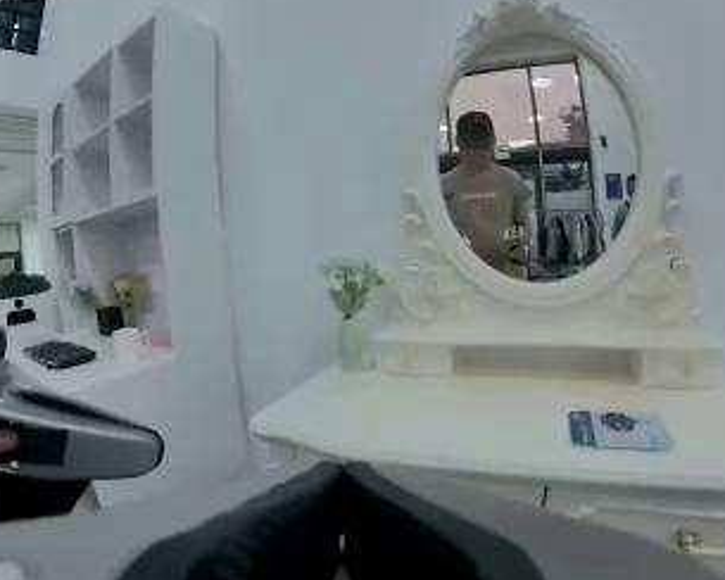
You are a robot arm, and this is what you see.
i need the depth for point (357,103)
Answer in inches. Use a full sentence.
By my estimate, point (357,103) is 36.3 inches from the camera.
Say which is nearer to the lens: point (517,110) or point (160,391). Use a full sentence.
Of point (517,110) and point (160,391), nearest the camera position is point (517,110).
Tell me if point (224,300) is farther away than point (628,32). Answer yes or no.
Yes
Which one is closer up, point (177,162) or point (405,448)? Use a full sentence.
The nearer to the camera, of point (177,162) and point (405,448), is point (405,448).
